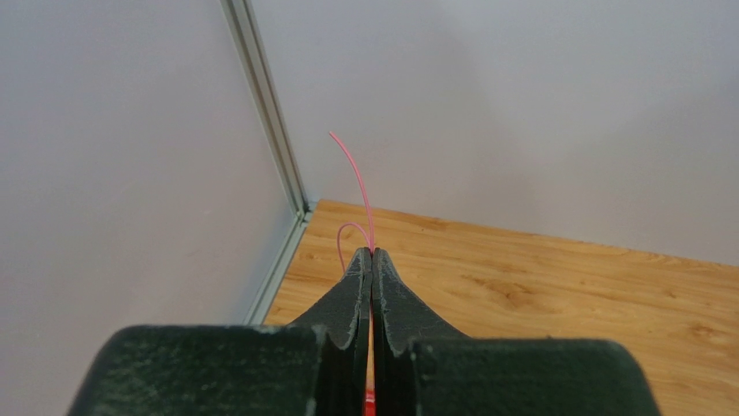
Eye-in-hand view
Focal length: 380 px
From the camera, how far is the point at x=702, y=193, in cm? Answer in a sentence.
The point at x=702, y=193 is at a depth of 59.6 cm.
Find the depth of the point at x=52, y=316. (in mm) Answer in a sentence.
The range from the camera to the point at x=52, y=316 is 362 mm.
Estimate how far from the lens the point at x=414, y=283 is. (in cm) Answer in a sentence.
From the viewpoint of this photo, the point at x=414, y=283 is 71.3 cm away.
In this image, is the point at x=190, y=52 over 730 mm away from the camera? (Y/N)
N
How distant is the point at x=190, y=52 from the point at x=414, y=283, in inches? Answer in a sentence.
Measured in 3D, the distance from the point at x=414, y=283 to the point at x=190, y=52 is 20.5 in.
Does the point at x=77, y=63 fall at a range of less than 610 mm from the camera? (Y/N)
Y
